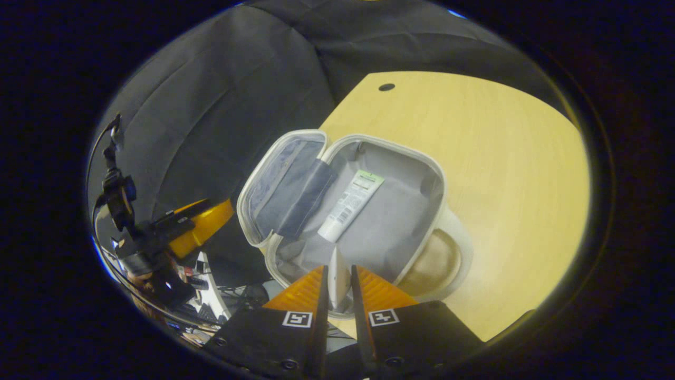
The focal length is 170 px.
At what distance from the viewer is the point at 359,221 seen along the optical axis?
0.950ft

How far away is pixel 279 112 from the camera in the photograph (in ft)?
2.701

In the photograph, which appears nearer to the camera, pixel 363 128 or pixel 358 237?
pixel 358 237

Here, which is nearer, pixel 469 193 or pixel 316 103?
pixel 469 193

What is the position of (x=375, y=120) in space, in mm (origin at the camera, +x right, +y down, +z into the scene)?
(112, -255, 392)

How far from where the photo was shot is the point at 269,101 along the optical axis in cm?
74.8

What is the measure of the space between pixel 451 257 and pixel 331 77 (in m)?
1.126

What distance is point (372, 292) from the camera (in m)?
0.099

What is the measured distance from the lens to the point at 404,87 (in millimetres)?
376

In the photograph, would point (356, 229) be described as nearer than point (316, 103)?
Yes

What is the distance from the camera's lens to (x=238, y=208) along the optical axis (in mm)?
364

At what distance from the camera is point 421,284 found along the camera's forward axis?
0.208 meters

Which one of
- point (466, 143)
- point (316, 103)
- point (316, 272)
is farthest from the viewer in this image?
point (316, 103)

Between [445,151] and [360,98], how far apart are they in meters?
0.386

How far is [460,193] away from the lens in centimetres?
22.1

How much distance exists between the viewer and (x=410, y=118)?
329 mm

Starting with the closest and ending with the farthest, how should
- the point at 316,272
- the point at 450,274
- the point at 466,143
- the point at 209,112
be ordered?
the point at 316,272 → the point at 450,274 → the point at 466,143 → the point at 209,112

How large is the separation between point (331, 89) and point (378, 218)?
1.036 meters

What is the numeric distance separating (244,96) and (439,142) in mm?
920

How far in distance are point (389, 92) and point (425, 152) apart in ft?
1.017

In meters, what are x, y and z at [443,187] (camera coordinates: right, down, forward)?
(0.128, -0.025, 0.172)

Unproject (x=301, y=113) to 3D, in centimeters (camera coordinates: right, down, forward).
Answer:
(-19.0, -64.0, 90.2)

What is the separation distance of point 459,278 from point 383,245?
131 mm
